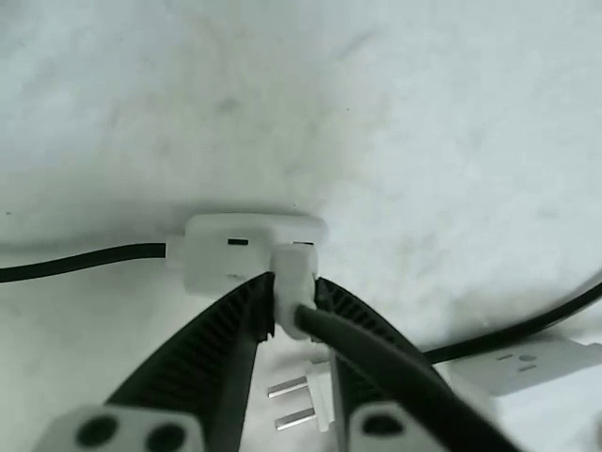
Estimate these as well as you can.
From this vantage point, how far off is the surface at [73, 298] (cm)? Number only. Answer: 15.7
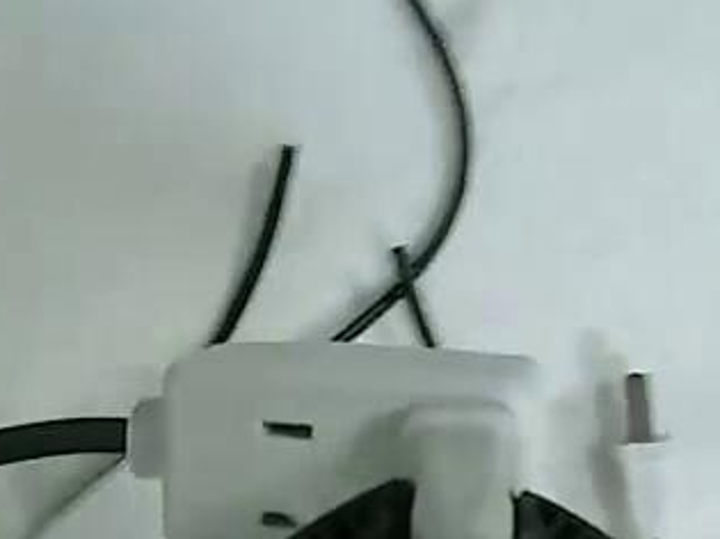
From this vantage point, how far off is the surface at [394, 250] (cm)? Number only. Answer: 25.3
